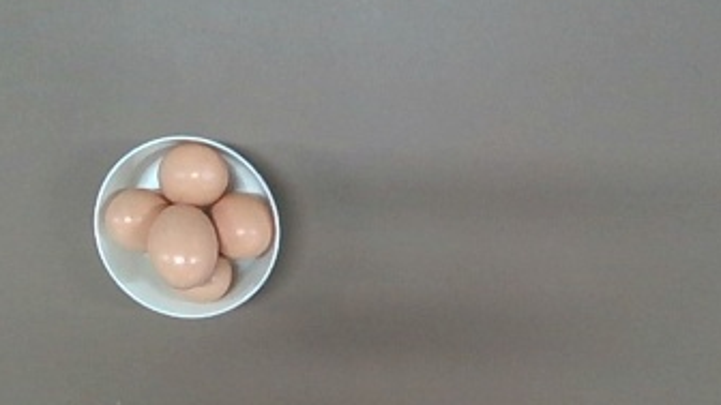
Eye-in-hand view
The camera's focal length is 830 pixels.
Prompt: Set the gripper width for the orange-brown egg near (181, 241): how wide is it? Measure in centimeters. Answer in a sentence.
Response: Measured across, the orange-brown egg near (181, 241) comes to 4.1 centimeters.

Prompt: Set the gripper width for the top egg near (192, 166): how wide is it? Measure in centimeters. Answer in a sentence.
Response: Measured across, the top egg near (192, 166) comes to 4.4 centimeters.

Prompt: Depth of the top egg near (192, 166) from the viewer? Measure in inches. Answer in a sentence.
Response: In camera coordinates, the top egg near (192, 166) has a depth of 20.4 inches.

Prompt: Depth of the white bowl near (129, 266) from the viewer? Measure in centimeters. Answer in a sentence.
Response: The camera is separated from the white bowl near (129, 266) by 54.7 centimeters.

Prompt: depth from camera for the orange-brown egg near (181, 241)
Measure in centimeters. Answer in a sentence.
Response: Along the camera's viewing axis, the orange-brown egg near (181, 241) is 51.1 centimeters out.

